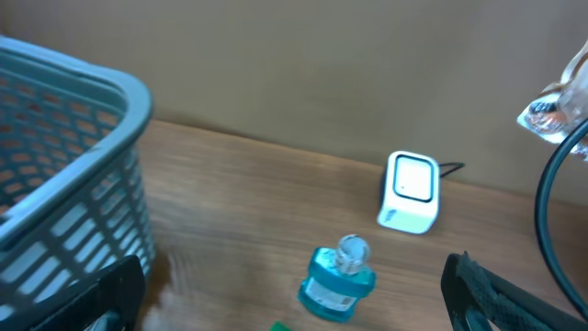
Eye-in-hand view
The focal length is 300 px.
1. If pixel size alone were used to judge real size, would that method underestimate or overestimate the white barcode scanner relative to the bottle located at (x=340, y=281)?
underestimate
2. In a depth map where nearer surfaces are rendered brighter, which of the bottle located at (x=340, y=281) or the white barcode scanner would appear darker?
the white barcode scanner
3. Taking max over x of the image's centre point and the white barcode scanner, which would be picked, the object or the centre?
the object
